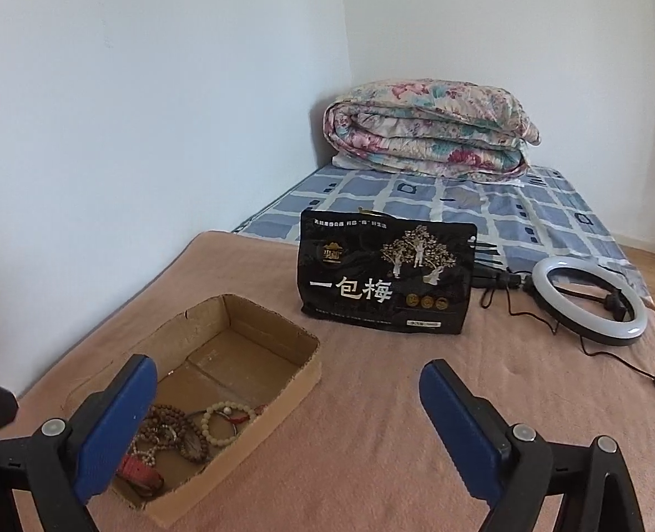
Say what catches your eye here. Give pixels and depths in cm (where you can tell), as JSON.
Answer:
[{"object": "pale bead bracelet", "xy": [226, 422]}, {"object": "open cardboard box", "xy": [303, 364]}, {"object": "folded floral quilt", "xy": [425, 131], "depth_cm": 104.3}, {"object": "red watch strap", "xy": [140, 474], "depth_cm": 21.9}, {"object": "white ring light", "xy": [587, 300]}, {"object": "black snack bag", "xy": [387, 280], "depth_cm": 44.9}]

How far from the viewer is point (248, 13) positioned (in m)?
0.667

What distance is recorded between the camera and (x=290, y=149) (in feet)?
3.322

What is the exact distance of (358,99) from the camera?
1.024m

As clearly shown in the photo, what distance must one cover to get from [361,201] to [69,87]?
0.735 m

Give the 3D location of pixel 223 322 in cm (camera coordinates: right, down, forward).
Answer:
(-14.1, 7.8, 44.8)

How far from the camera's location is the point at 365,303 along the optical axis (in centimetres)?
45.9

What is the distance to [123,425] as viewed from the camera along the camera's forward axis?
3.06 inches

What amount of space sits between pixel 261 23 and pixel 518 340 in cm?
92.0

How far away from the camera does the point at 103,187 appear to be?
1.446 ft

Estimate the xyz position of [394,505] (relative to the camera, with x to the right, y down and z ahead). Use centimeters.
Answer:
(6.8, 21.7, 25.2)

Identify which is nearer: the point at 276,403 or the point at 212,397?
the point at 276,403

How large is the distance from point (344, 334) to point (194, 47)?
0.607m

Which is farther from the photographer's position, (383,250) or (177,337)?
(383,250)

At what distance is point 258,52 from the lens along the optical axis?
2.469 feet

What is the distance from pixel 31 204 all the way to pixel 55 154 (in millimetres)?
80

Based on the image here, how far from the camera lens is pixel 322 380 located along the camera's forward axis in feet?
1.282

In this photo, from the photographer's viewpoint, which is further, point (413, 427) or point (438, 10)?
point (438, 10)
